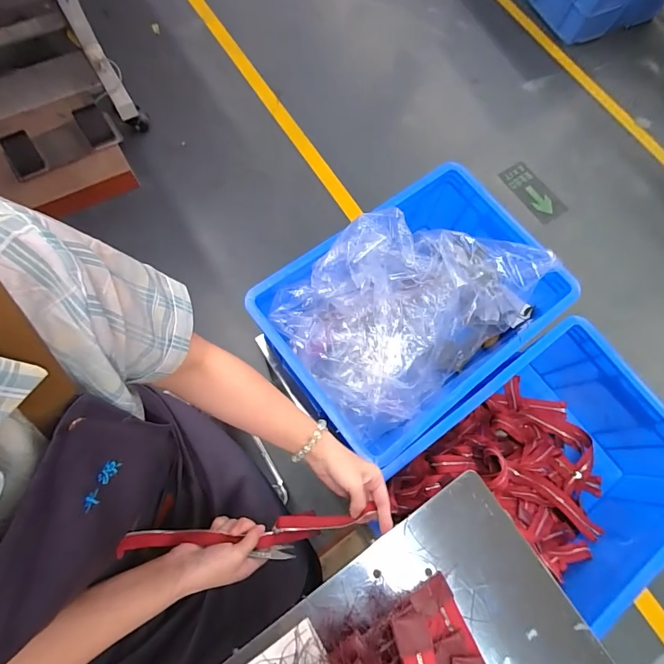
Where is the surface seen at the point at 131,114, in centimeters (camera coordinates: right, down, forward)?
(-75.1, -81.5, 147.7)

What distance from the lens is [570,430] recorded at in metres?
0.837

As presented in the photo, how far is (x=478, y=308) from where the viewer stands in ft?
2.782

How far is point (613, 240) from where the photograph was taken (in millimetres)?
1741

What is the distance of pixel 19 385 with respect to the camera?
217 mm

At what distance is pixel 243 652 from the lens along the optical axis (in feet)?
1.227

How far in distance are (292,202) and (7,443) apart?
1.493 meters

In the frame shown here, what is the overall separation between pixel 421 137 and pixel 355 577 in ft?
6.841

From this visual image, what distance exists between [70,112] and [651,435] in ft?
6.507

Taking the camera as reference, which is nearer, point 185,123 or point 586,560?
point 586,560

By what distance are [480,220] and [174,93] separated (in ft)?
4.945

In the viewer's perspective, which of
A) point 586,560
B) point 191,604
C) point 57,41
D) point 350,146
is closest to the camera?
point 191,604

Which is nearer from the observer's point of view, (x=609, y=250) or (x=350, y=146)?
(x=609, y=250)

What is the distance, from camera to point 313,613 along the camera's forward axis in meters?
0.386

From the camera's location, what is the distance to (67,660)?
0.364m

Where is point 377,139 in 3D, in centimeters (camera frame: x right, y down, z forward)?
(24.3, -102.2, 209.1)

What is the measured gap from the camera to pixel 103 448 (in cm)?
29.5

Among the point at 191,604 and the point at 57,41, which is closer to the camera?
the point at 191,604

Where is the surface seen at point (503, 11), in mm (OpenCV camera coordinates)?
(856, -1598, 1962)

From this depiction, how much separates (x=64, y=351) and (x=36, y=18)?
2.149m

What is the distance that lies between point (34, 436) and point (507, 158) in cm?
220.8

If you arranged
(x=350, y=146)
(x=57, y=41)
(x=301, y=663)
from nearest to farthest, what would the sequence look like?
(x=301, y=663) < (x=57, y=41) < (x=350, y=146)

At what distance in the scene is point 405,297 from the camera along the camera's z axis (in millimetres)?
808
